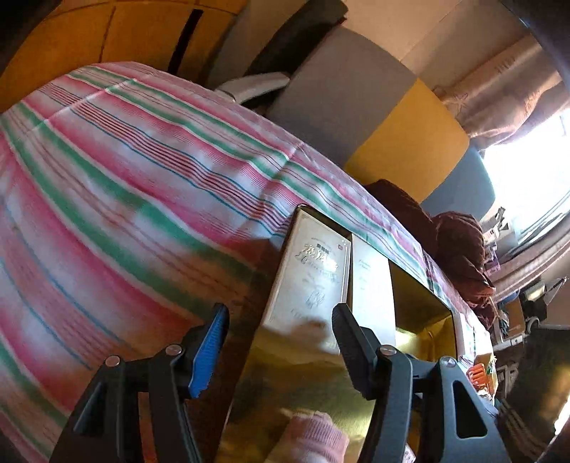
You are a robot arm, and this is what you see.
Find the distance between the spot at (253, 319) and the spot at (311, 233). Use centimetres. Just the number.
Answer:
7.7
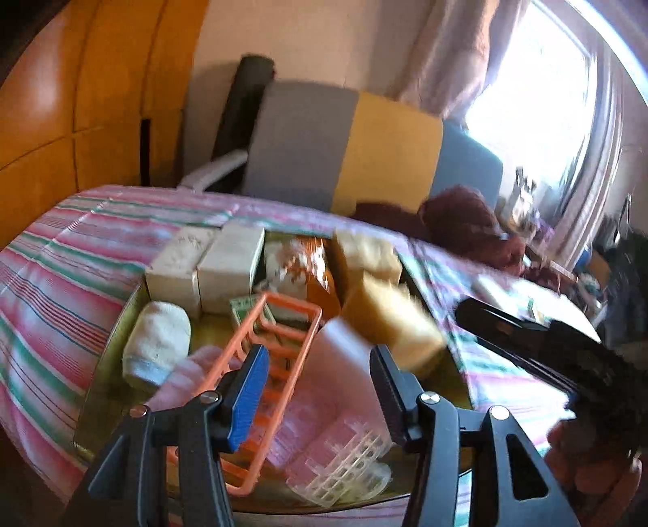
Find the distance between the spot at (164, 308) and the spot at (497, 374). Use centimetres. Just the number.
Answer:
37.2
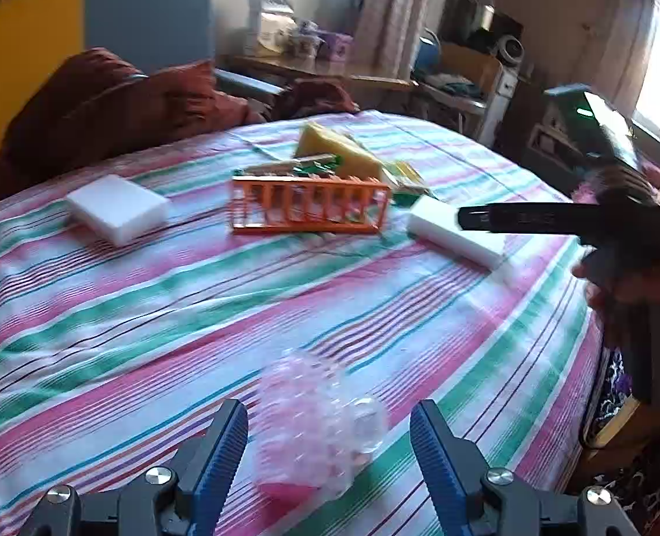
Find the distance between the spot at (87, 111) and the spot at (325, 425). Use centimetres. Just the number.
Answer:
41.6
